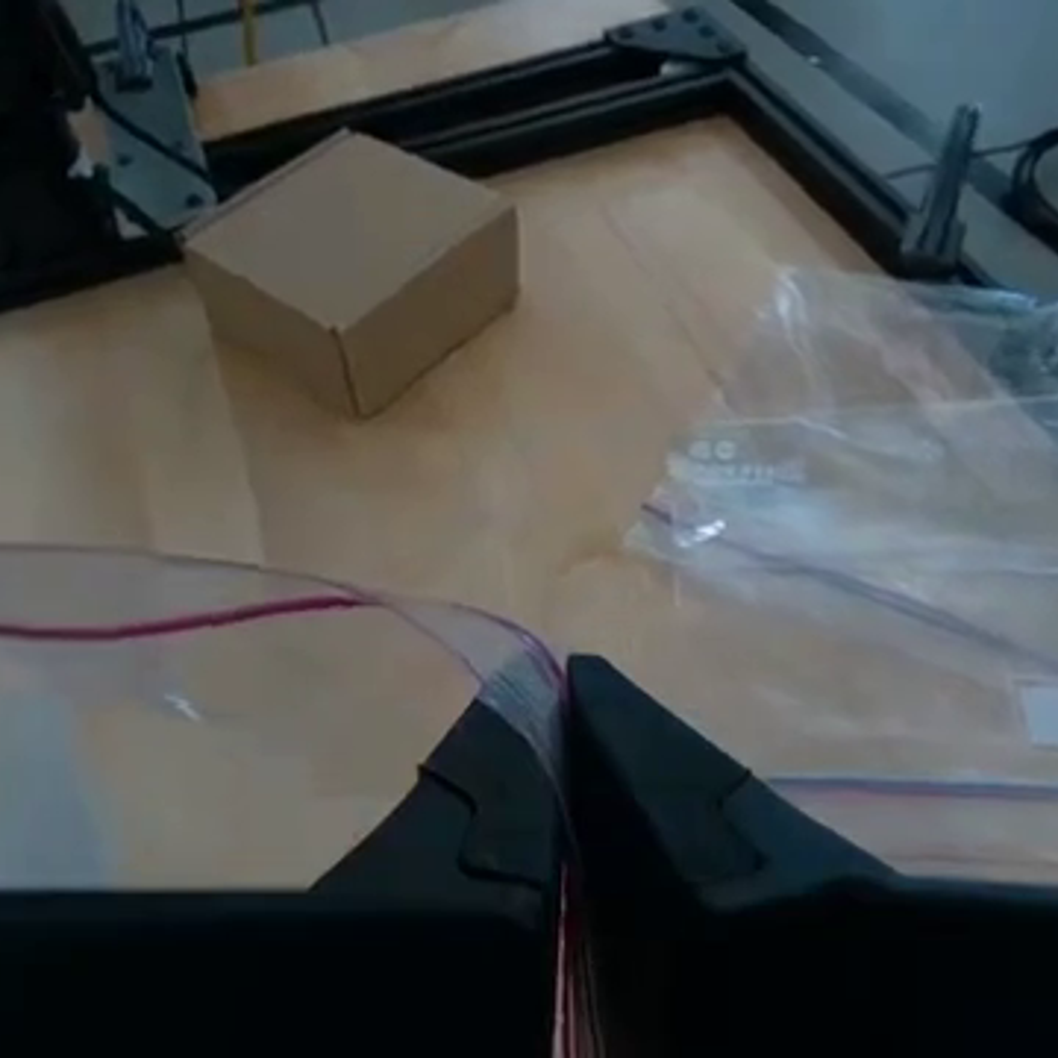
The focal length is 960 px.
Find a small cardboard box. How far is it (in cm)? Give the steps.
Pixel: (354, 265)
Endpoints: (246, 348), (463, 177)
Apparent size = sqrt((463 - 246)**2 + (348 - 177)**2) = 276 px
Physical size ~ 12.1 cm
Distance from the camera = focal length * physical size / apparent size = 960 * 12.1 / 276 = 42.1 cm
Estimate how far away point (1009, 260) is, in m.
0.396
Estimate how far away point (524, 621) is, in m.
0.339
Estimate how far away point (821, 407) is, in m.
0.380
